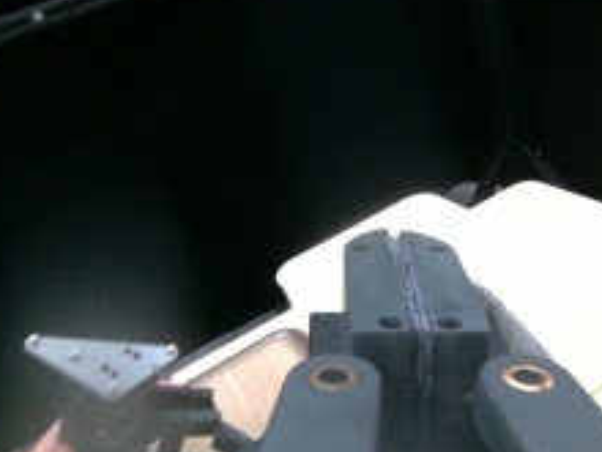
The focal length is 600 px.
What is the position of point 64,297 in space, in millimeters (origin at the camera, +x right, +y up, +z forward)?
(-530, -161, 1368)

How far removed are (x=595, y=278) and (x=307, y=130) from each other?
3.311ft

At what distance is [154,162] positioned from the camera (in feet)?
4.46

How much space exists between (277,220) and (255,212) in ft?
0.21

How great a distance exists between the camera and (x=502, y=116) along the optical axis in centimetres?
162.2

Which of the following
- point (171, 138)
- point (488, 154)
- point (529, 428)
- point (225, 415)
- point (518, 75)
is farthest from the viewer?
point (488, 154)

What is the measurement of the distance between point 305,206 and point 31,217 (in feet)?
2.09

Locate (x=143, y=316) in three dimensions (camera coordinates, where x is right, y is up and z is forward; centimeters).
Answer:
(-37.8, -22.0, 146.3)

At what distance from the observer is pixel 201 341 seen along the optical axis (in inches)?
61.04

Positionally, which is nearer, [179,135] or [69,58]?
[69,58]

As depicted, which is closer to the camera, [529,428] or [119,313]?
[529,428]

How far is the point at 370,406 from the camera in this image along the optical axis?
0.06m

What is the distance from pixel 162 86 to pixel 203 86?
0.297 ft

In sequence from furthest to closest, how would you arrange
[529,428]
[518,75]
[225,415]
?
[518,75], [225,415], [529,428]

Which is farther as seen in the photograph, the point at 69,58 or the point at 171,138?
the point at 171,138

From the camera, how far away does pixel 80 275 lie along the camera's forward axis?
1.37 metres

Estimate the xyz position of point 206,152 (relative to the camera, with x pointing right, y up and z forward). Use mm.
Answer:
(-216, 170, 1399)

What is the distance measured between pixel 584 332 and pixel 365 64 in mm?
1125

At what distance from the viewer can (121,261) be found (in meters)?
1.40

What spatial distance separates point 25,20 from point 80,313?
63.4cm

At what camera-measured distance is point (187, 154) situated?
1384 millimetres

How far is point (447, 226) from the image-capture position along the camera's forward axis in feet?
2.06

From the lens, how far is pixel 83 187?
51.71 inches
